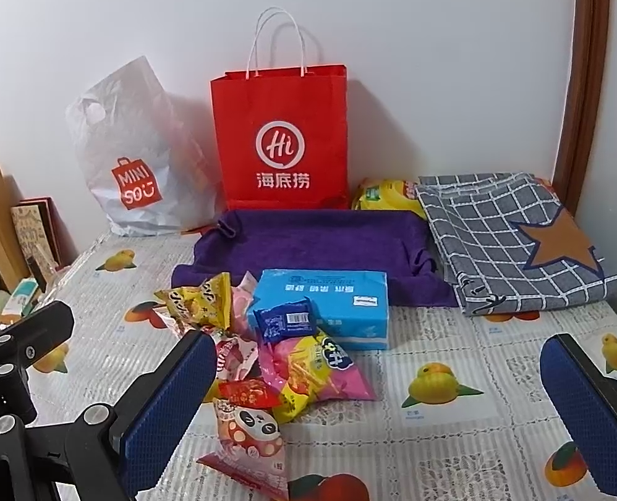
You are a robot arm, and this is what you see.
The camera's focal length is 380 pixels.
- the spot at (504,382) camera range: 14 inches
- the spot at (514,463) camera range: 11 inches
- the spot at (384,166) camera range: 29 inches
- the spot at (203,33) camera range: 24 inches
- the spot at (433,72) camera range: 25 inches
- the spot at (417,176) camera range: 29 inches
